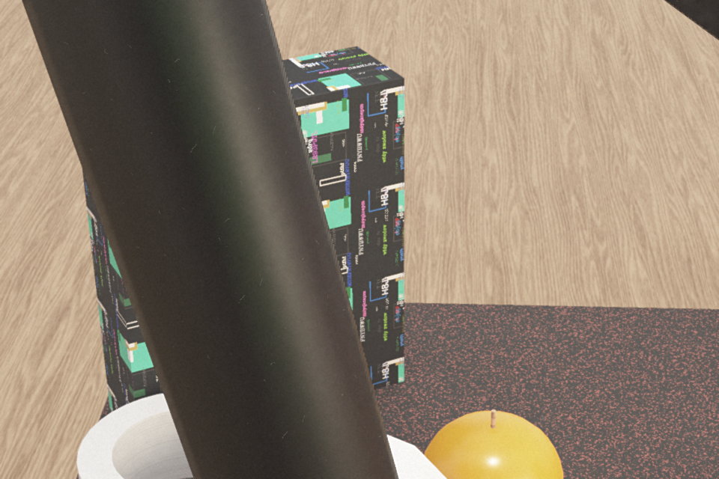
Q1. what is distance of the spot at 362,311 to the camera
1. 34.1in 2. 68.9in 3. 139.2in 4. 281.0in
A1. 1

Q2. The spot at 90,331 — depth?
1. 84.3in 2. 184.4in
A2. 1

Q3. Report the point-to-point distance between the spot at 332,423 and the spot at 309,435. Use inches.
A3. 0.4in

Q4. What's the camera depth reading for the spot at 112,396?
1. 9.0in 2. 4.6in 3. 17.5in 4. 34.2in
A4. 4

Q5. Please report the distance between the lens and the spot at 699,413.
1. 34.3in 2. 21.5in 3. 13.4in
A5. 1

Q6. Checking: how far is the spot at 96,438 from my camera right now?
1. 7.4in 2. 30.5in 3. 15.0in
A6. 2

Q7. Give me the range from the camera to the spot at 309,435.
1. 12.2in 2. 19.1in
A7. 2

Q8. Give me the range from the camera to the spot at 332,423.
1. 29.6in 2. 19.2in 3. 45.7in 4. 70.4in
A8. 2

